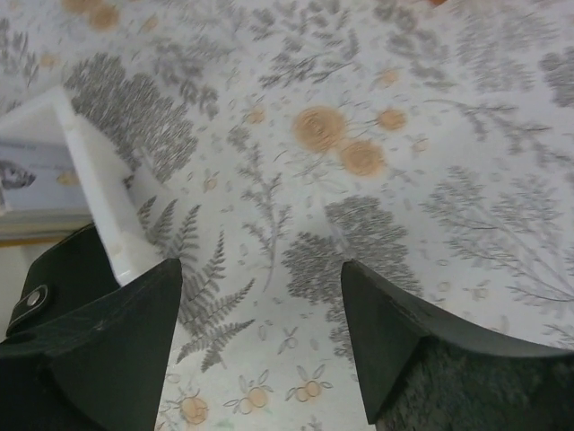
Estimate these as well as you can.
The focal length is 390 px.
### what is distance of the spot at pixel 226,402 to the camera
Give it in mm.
253 mm

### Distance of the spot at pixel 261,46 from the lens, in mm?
331 mm

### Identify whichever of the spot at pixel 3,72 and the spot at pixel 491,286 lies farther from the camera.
the spot at pixel 3,72

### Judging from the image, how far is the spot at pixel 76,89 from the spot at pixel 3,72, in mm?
87 mm

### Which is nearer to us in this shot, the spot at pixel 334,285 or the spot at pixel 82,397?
the spot at pixel 82,397

